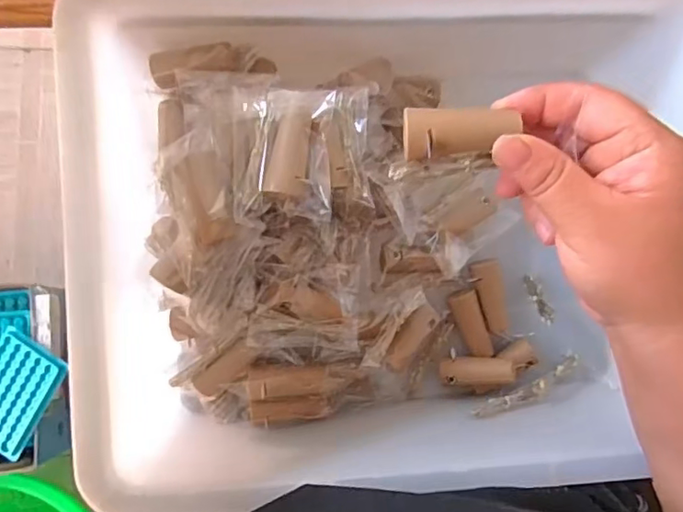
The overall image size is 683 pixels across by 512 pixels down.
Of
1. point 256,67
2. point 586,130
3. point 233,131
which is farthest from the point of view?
point 256,67

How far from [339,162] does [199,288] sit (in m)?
0.109

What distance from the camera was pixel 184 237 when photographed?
12.34 inches

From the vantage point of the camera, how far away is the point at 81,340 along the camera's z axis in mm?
282

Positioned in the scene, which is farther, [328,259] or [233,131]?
[328,259]

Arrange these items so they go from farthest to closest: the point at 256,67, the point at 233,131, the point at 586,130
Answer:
the point at 256,67 > the point at 233,131 > the point at 586,130

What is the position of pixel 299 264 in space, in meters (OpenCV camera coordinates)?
(-0.027, 0.005, 0.361)

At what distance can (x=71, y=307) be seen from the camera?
0.284 metres

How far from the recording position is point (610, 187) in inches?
9.00

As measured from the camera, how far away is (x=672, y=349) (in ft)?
0.756

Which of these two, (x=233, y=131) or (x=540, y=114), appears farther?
(x=233, y=131)

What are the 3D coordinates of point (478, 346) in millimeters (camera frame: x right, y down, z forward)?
(97, 64, 393)

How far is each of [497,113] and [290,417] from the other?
232 mm

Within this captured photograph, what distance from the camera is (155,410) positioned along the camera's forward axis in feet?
1.260

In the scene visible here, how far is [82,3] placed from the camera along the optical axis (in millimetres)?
285

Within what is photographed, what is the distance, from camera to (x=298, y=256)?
360mm

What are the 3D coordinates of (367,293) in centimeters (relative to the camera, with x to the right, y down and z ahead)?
(1.8, 2.6, 38.4)

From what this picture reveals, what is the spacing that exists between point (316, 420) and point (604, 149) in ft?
0.811

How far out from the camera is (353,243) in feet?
1.254

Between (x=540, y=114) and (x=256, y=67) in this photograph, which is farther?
(x=256, y=67)

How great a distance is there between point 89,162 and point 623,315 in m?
0.268

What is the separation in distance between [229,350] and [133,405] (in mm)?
92
